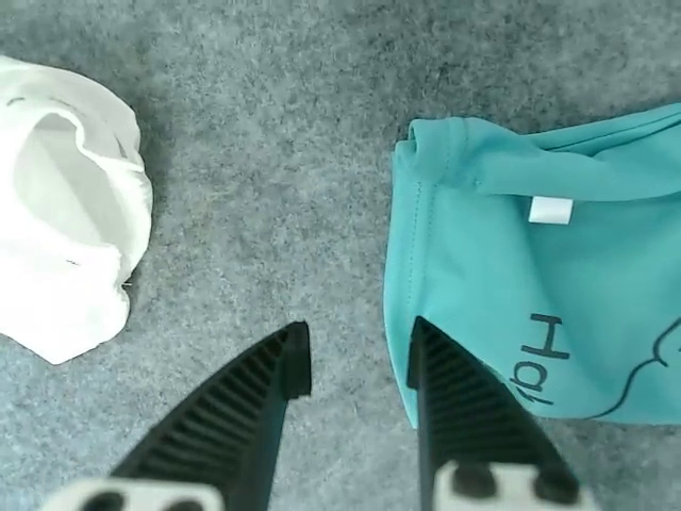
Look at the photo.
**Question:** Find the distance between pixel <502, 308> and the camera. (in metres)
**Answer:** 0.197

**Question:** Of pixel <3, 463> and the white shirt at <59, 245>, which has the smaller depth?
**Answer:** white shirt at <59, 245>

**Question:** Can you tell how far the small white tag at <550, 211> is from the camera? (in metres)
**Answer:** 0.192

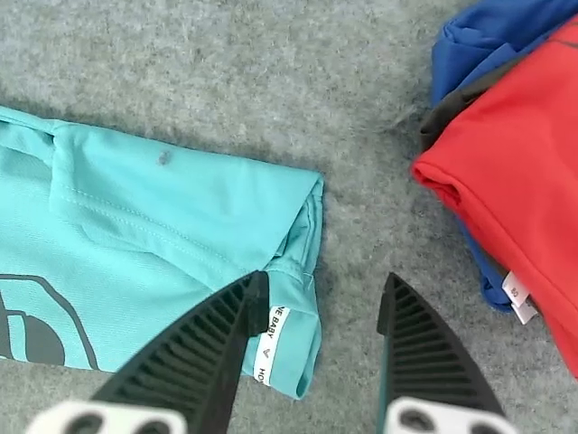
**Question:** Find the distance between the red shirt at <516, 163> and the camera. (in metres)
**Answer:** 0.172

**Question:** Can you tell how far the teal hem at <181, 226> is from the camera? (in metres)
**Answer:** 0.224

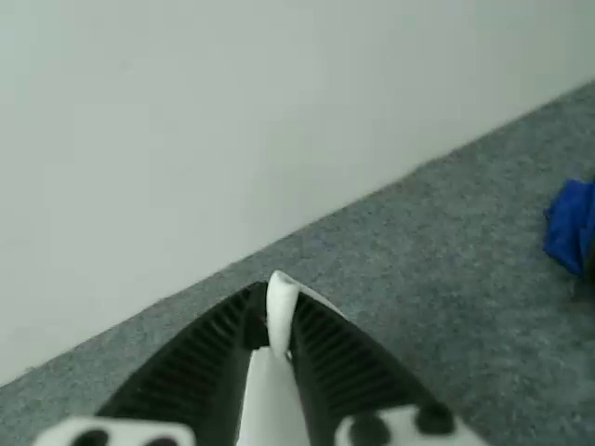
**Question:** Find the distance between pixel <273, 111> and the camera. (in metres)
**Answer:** 0.482

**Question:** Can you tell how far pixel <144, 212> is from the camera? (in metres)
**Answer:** 0.494

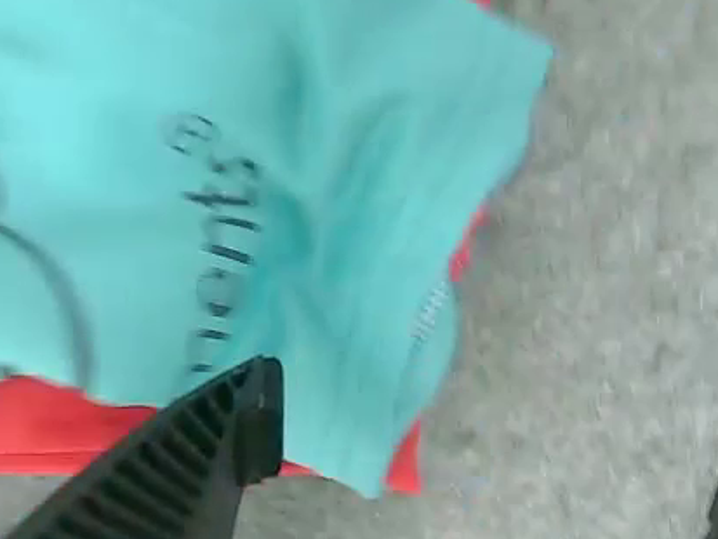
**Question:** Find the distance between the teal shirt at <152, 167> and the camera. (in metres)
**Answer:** 0.189

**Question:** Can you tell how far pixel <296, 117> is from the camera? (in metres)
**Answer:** 0.192

